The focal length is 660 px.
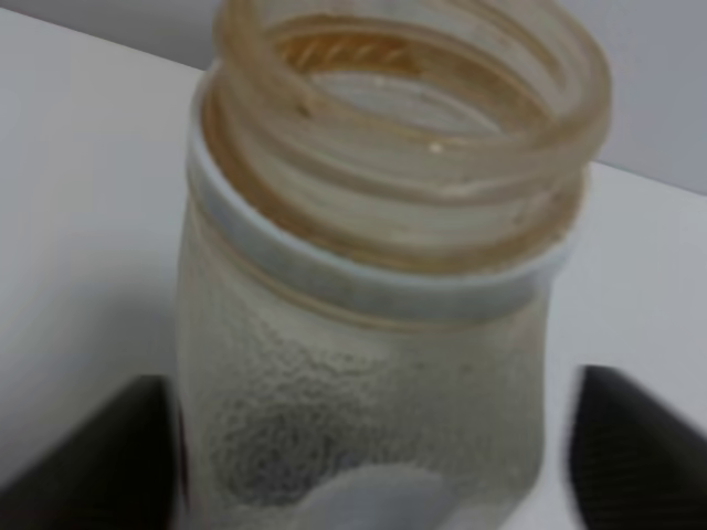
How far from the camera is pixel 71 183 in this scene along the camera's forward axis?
206 millimetres

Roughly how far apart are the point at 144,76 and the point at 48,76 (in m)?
0.032

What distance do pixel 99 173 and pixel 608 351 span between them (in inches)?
6.67

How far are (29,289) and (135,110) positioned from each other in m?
0.082

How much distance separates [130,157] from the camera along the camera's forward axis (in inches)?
8.59

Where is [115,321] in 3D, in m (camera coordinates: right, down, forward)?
(-0.062, 0.014, 0.177)

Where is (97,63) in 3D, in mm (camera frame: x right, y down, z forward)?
(-93, -75, 246)

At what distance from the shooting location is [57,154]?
213 millimetres

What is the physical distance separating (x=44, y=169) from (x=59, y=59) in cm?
5.7

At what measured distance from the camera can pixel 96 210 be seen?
201 mm

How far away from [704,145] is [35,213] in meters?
0.247

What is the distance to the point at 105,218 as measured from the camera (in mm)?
200

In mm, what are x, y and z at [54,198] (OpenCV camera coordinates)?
(-89, -21, 201)

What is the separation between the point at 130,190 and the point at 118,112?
39 mm

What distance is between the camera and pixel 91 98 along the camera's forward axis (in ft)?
0.763

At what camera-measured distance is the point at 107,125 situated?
0.226 metres

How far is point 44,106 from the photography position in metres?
0.225

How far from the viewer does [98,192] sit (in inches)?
8.11
